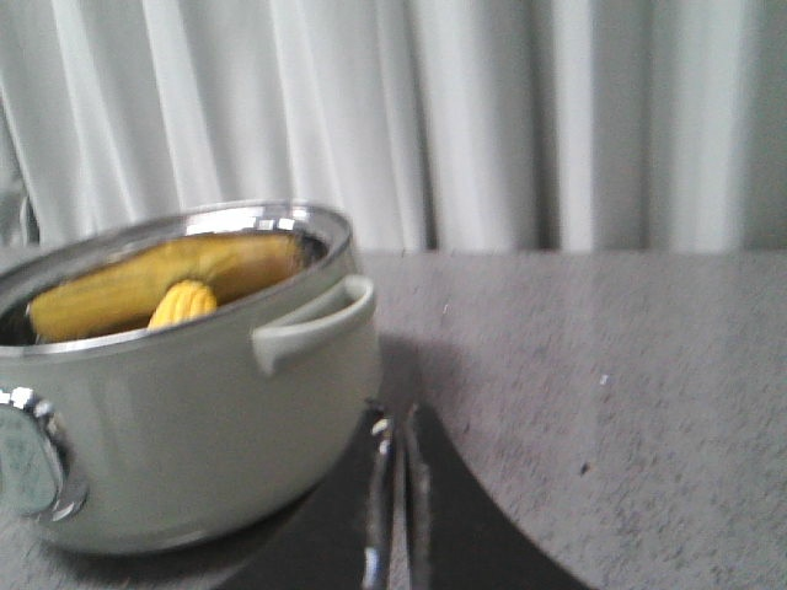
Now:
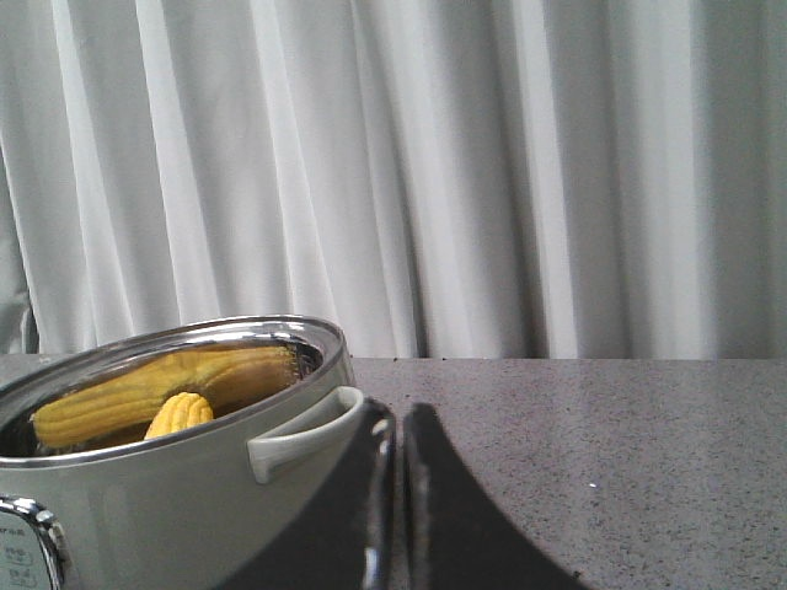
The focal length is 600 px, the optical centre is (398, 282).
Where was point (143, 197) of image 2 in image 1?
[134, 74]
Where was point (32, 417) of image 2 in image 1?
[29, 306]
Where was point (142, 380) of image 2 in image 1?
[142, 269]
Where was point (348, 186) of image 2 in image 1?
[354, 62]
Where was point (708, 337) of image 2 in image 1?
[732, 229]
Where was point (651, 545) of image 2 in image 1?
[661, 440]
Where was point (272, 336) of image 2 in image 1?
[275, 226]
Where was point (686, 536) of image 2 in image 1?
[698, 431]
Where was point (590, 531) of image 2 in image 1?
[600, 426]
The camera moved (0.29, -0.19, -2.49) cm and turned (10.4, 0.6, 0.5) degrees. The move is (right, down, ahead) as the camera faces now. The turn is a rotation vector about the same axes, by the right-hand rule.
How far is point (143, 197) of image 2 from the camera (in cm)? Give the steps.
Same point in image 1: (134, 74)
Lens distortion: small
Without the rotation = (134, 74) rotated by (-10.4, -0.6, -0.5) degrees = (137, 192)
Shift in x = 137 - 143 = -6 px, too small to triangulate
Depth by eye ≈ 90.0 cm
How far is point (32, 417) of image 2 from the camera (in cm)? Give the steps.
Same point in image 1: (29, 306)
Lens distortion: small
Without the rotation = (29, 306) rotated by (-10.4, -0.6, -0.5) degrees = (12, 421)
Shift in x = 12 - 32 = -20 px
Pixels from centre = 12 - 398 = -386 px
Depth = (focal length * move right - pixels from centre * move ahead) / shift = (600 * 0.29 - (-386) * (-2.49)) / (-20) = (174 - 961.14) / (-20) = -787.14 / (-20) = 39.4 cm
